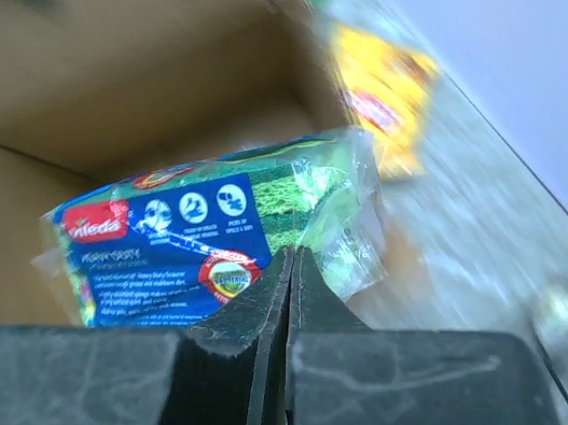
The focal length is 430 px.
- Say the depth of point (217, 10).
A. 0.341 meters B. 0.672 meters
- A
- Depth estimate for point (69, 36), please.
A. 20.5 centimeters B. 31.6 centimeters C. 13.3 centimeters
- B
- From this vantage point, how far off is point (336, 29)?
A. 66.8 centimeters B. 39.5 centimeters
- A
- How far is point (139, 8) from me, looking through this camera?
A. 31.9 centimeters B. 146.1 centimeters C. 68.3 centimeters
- A
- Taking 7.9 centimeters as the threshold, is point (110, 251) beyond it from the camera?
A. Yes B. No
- A
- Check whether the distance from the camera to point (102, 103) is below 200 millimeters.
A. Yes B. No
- B
